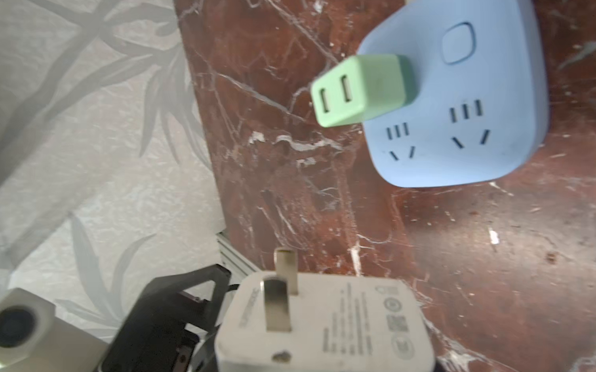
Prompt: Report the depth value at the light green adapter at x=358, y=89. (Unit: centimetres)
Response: The camera is separated from the light green adapter at x=358, y=89 by 13.0 centimetres.

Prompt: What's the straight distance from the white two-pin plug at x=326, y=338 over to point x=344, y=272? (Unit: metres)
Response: The distance separating the white two-pin plug at x=326, y=338 and point x=344, y=272 is roughly 0.252 metres.

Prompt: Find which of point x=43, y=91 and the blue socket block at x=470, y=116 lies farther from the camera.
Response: In this photo, of point x=43, y=91 and the blue socket block at x=470, y=116, the more distant one is point x=43, y=91.

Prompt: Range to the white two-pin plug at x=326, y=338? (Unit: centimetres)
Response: Along the camera's viewing axis, the white two-pin plug at x=326, y=338 is 6.7 centimetres out.

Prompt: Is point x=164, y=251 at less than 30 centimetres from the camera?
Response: no

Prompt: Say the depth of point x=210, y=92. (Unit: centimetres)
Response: Point x=210, y=92 sits 47.8 centimetres from the camera.

